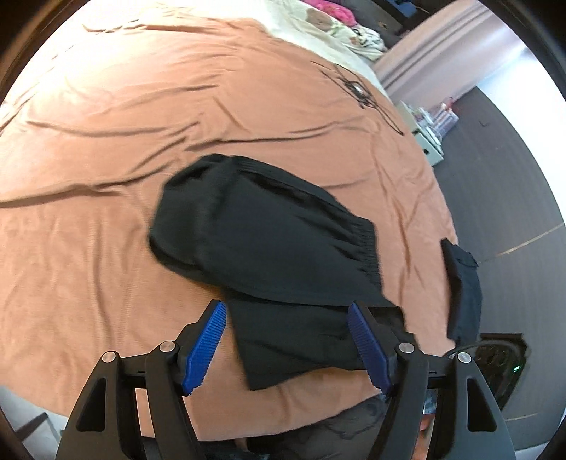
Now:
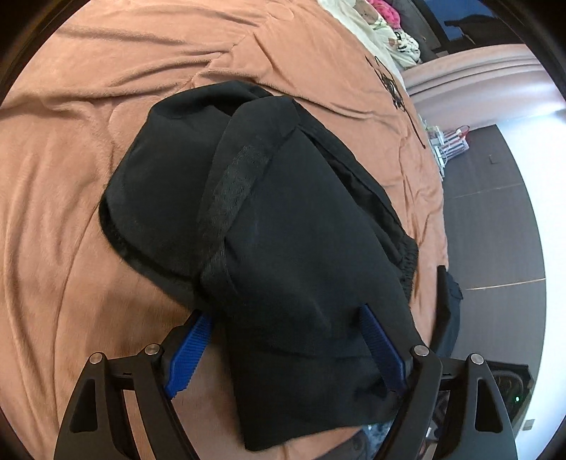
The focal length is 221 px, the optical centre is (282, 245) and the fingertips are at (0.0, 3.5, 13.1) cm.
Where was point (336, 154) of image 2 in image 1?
[279, 178]
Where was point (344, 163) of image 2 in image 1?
[286, 182]
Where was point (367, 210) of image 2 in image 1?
[310, 208]
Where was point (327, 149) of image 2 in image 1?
[270, 177]
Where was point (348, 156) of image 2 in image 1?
[289, 177]
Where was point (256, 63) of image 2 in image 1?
[219, 124]
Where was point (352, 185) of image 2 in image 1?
[295, 195]
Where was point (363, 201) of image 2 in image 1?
[308, 204]
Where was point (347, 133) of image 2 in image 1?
[307, 151]
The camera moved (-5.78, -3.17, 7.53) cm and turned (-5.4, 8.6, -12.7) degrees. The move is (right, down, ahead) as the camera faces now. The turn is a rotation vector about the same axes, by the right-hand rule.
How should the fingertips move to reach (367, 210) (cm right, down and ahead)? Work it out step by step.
Same point in image 1: (310, 208)
Lens distortion: small
Without the rotation = (310, 208) rotated by (5.4, -8.6, 12.7) degrees = (287, 190)
Disparity in x = 287 - 367 = -80 px
Pixels from centre = 287 - 282 = 5 px
Depth = (focal length * move right - pixels from centre * move ahead) / disparity = (221 * (-5.78) - 5 * 7.53) / (-80) = (-1277.38 - 37.65) / (-80) = -1315.03 / (-80) = 16.4 cm
Right of the camera ≈ 6.7 cm
Down from the camera ≈ -2.8 cm
From the fingertips = (right, down, depth) - fingertips = (6.7, -2.8, 16.4) - (0.0, 3.5, 13.1) = (6.7, -6.3, 3.3) cm
Is that point where the fingertips would close? no
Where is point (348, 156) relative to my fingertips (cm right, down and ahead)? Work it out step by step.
Same point in image 1: (289, 177)
Lens distortion: too large to triangulate
Depth ≈ 14.6 cm
Right of the camera ≈ 4.8 cm
Down from the camera ≈ -6.5 cm
From the fingertips = (right, down, depth) - fingertips = (4.8, -6.5, 14.6) - (0.0, 3.5, 13.1) = (4.8, -10.0, 1.5) cm
Is that point where the fingertips would close? no
